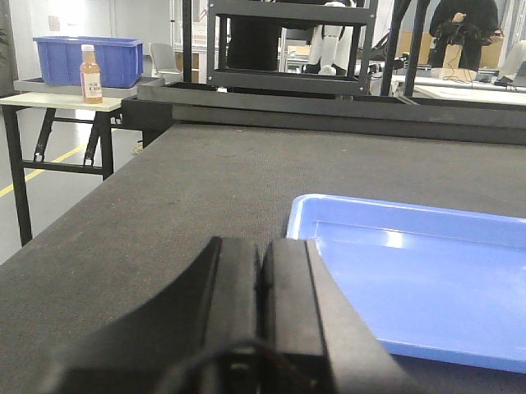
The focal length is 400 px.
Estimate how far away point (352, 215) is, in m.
0.521
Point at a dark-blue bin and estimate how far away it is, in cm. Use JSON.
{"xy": [115, 61], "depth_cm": 155.2}
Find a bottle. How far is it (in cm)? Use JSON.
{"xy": [91, 74], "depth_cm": 145.0}
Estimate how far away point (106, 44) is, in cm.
152.6
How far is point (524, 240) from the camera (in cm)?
48.6
